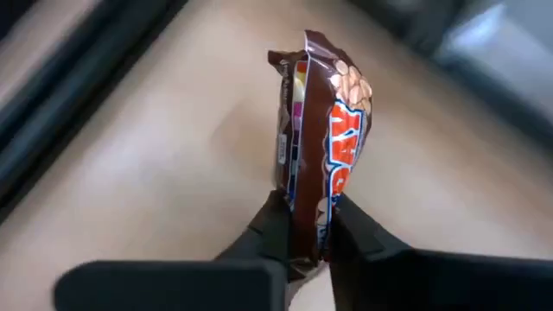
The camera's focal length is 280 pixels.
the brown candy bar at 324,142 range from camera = 8 cm
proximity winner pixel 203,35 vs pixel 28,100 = pixel 28,100
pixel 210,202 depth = 13 cm
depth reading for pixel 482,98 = 14 cm
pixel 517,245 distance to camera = 14 cm
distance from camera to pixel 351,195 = 14 cm
